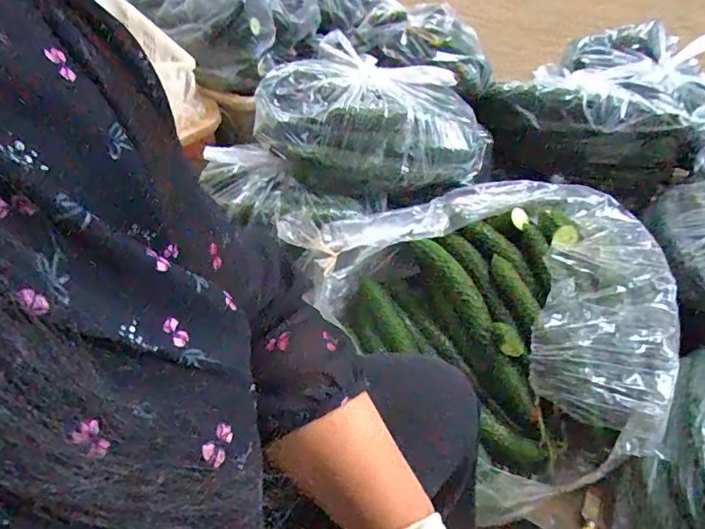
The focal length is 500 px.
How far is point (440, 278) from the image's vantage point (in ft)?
2.362

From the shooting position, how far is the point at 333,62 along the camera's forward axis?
79.1 cm

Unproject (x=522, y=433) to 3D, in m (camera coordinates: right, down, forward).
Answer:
(0.218, 0.217, 0.636)

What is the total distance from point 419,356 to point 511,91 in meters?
0.509

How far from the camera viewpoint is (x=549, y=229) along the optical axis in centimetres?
68.8

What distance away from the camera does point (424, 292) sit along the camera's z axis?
28.74 inches

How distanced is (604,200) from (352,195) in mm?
383

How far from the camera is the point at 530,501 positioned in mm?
574

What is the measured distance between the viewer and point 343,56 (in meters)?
0.804

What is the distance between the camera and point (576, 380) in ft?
1.907

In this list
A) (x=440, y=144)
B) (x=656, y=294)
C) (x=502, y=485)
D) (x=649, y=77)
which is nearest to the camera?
(x=502, y=485)

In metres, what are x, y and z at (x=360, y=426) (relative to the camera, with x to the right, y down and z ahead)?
(0.006, 0.114, 0.347)

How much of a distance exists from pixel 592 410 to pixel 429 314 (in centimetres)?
24.2

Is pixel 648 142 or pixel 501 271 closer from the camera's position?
pixel 501 271

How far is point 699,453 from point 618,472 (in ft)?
0.289

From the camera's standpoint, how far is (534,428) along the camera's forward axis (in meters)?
0.630

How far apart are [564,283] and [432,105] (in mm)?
322

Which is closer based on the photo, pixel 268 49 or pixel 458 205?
pixel 458 205

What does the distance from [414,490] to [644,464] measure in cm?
34.6

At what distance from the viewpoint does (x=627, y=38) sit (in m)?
1.035

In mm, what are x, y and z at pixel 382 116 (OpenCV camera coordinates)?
(42, -206, 689)

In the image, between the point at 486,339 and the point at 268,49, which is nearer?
the point at 486,339

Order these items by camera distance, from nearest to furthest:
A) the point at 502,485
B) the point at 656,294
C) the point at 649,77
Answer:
the point at 502,485 < the point at 656,294 < the point at 649,77
